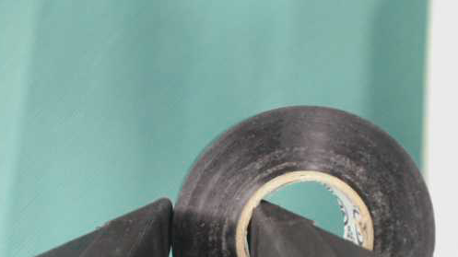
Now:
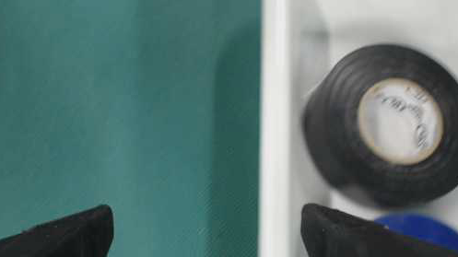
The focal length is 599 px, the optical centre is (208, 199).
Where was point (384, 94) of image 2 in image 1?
out of view
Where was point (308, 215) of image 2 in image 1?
on the gripper
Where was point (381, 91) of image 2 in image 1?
out of view
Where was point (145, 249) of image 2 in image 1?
hidden
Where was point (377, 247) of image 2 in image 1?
on the gripper
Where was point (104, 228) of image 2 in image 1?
on the gripper
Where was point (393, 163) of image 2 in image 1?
out of view
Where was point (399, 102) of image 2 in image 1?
out of view
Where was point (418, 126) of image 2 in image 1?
out of view
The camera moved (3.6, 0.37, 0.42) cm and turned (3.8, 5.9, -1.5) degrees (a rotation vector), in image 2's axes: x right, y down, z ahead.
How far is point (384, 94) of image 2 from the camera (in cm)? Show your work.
Same point in image 1: out of view, so can't triangulate
Estimated depth ≈ 26.3 cm
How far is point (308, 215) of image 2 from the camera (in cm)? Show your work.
Same point in image 1: it moves with the camera, so can't triangulate
Estimated depth ≈ 15.2 cm
